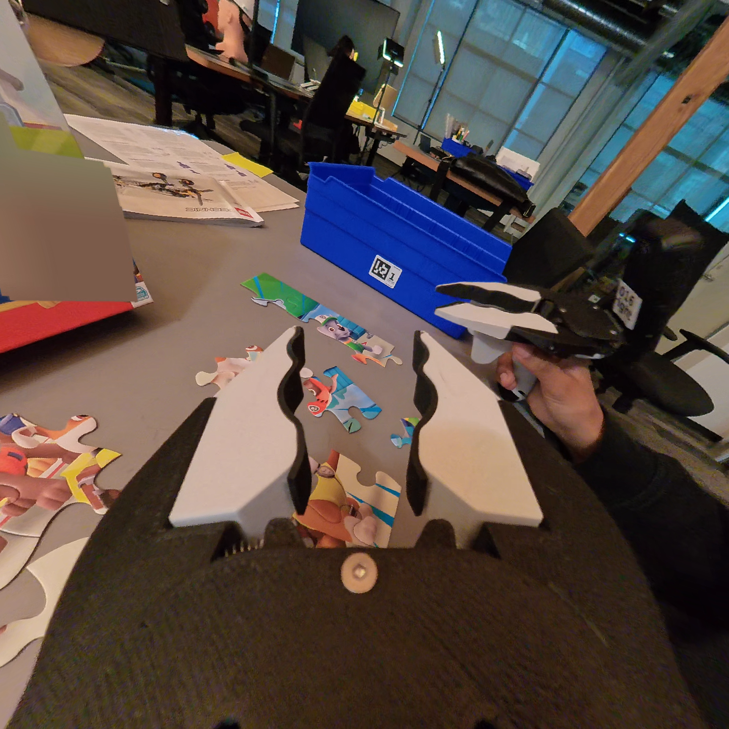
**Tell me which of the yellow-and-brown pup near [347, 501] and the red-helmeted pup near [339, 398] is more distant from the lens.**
The red-helmeted pup

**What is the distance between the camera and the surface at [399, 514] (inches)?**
Approximately 8 in

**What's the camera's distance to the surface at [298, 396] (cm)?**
Approximately 10 cm

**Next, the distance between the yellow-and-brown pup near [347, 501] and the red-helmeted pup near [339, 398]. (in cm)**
Approximately 9 cm

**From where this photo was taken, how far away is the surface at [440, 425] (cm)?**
Approximately 8 cm

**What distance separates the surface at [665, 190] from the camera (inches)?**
Approximately 170 in

